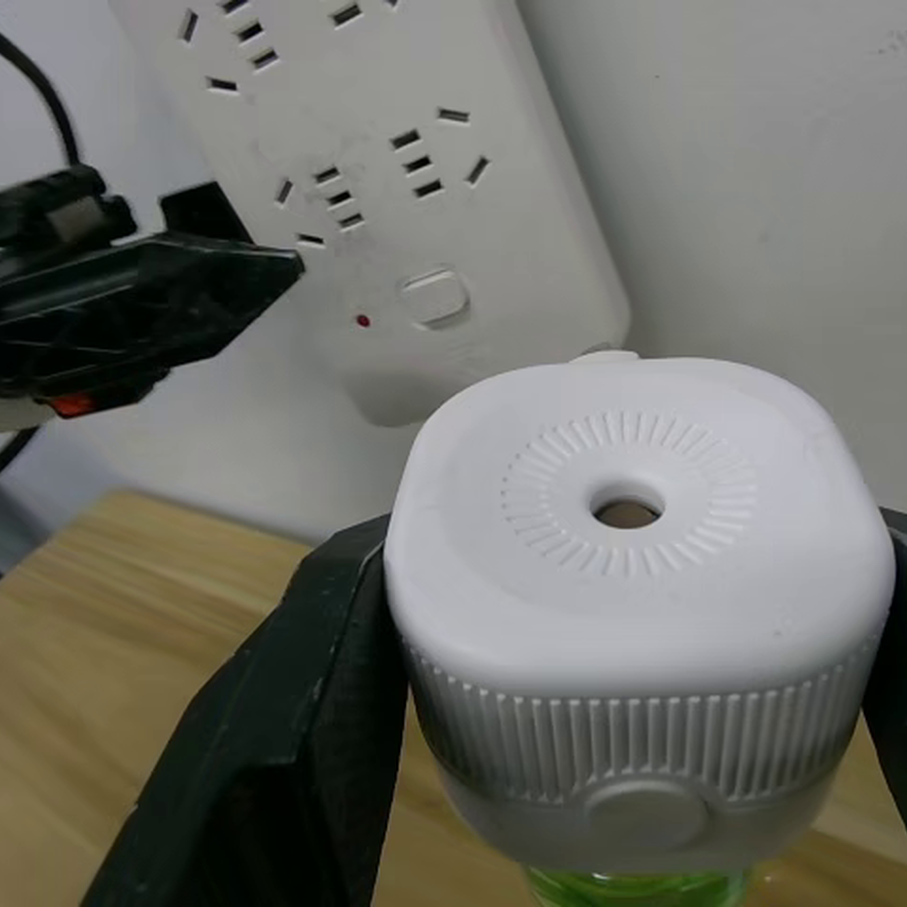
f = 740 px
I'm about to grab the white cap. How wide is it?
4.8 cm
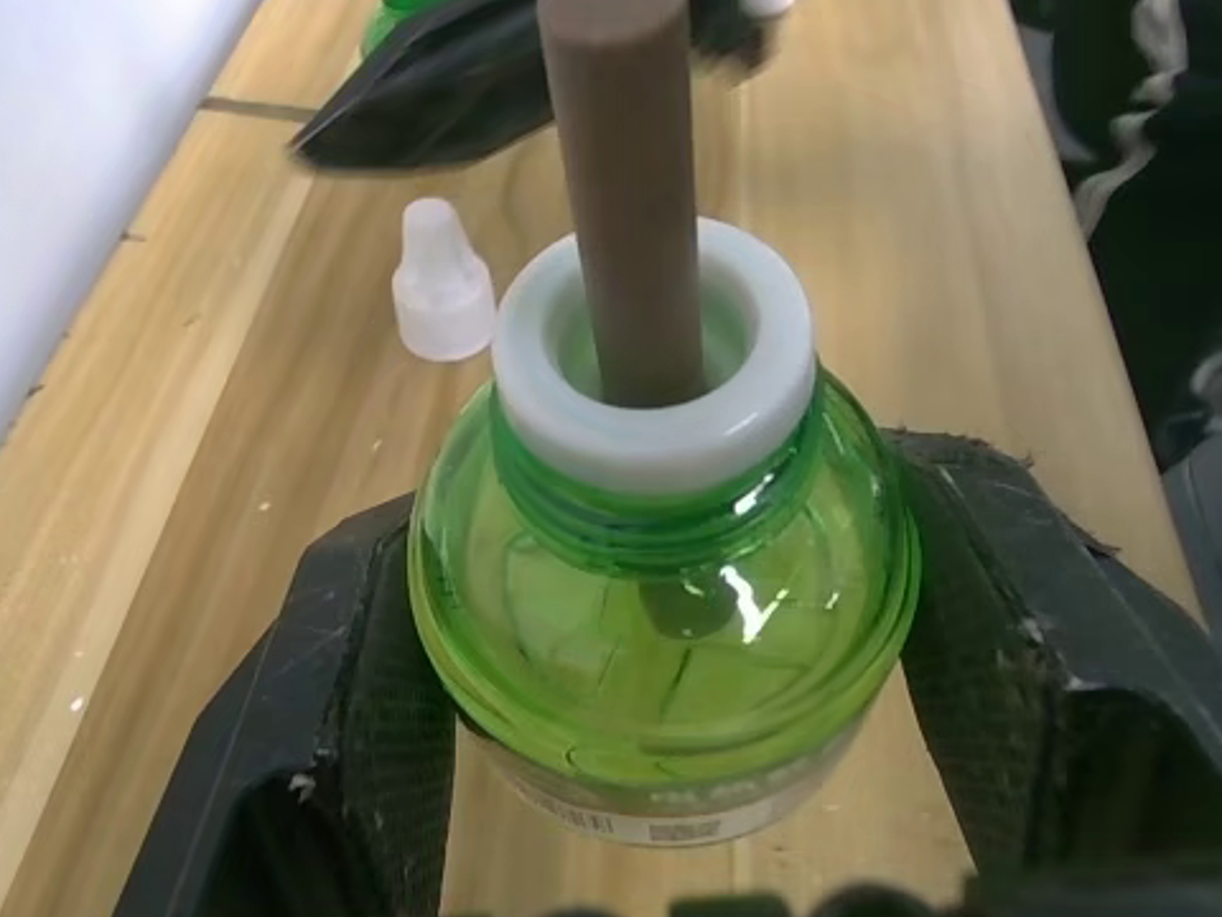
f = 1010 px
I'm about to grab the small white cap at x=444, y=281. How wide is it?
2.8 cm
